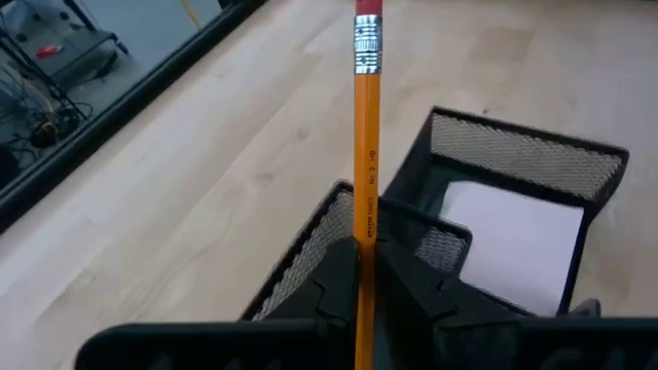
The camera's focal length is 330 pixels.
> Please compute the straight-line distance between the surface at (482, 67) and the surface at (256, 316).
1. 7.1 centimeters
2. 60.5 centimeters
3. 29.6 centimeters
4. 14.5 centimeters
3.
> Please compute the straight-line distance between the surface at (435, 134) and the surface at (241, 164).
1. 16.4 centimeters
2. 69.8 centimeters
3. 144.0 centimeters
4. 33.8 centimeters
1.
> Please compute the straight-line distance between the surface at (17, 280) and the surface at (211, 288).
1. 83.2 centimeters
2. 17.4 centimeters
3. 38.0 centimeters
2.
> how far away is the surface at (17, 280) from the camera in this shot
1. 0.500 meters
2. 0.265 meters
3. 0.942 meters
2.
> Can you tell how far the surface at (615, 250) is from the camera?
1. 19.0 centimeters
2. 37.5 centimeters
1.
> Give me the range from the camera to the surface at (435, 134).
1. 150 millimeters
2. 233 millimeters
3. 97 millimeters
2.
